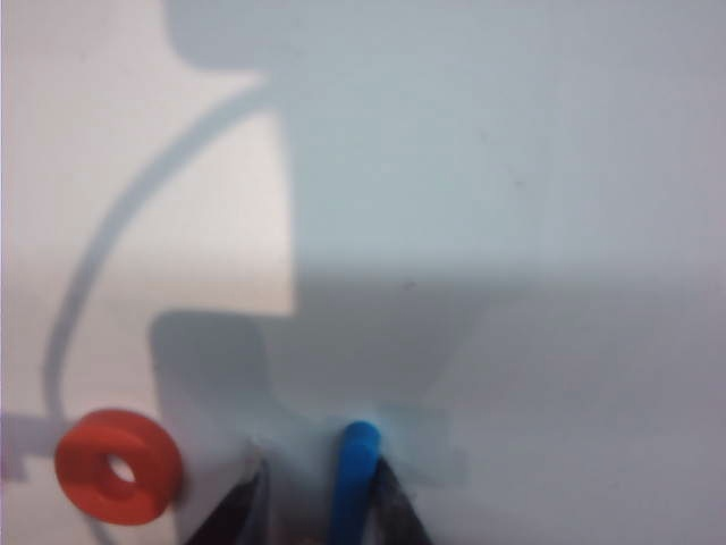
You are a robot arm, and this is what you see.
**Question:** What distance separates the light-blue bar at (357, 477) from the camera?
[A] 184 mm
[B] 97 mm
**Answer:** [B]

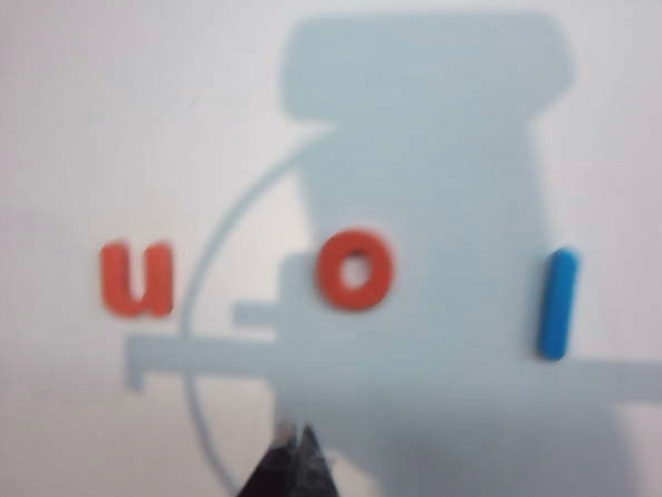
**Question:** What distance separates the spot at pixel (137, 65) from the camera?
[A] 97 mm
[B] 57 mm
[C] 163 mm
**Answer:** [C]

